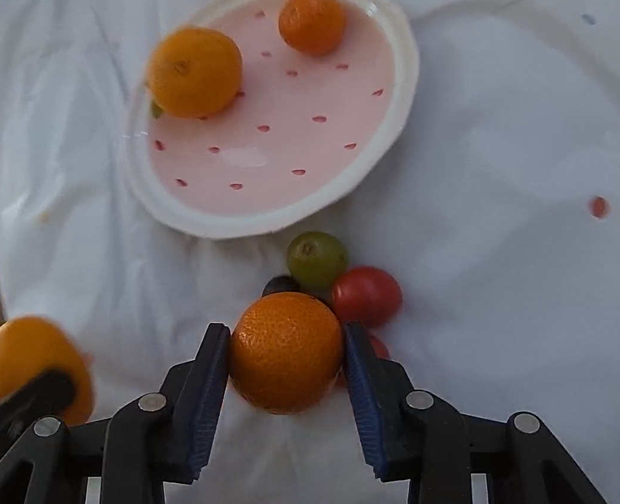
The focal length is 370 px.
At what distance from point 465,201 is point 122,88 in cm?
27.5

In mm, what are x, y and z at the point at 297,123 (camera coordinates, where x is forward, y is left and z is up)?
(214, 7, 79)

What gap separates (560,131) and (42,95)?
1.473 feet

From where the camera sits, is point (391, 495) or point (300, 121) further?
point (300, 121)

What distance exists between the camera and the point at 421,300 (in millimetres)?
170

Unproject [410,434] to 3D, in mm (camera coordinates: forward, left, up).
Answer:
(72, -23, -40)

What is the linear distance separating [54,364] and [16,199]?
0.242 meters

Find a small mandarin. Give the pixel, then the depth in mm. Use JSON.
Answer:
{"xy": [285, 359], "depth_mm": 109}

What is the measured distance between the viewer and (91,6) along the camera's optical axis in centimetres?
29.0

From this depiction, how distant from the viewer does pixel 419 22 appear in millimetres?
186

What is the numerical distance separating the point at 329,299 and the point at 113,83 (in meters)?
0.255

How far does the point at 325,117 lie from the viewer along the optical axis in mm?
208

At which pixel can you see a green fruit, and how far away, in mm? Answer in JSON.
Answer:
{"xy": [318, 254], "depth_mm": 175}

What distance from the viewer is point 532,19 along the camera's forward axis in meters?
0.159

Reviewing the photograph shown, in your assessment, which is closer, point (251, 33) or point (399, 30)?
point (399, 30)

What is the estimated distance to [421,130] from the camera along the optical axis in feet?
0.590

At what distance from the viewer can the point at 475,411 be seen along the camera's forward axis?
14.5 centimetres

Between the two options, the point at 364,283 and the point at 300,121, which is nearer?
the point at 364,283

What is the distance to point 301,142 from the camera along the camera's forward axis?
21.0 cm
